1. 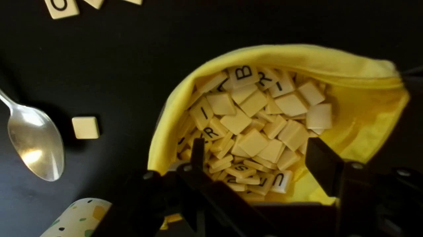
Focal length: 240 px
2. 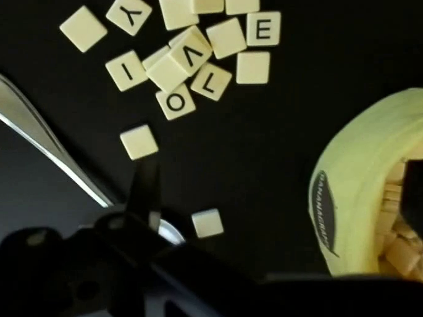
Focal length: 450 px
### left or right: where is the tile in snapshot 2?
Left.

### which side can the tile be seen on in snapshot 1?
Right.

